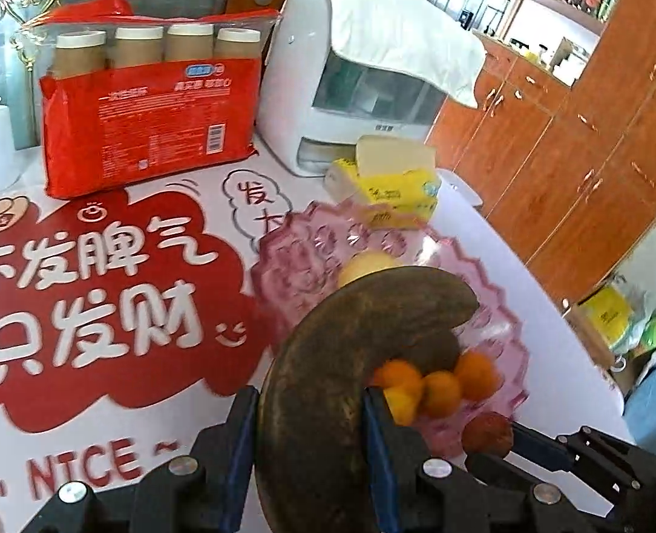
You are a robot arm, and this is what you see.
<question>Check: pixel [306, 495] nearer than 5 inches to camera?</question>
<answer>yes</answer>
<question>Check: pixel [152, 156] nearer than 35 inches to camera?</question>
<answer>yes</answer>
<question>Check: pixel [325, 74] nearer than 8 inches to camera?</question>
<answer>no</answer>
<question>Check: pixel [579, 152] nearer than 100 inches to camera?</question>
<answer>yes</answer>
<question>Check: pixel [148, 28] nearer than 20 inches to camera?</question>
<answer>yes</answer>
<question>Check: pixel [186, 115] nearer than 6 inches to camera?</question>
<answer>no</answer>
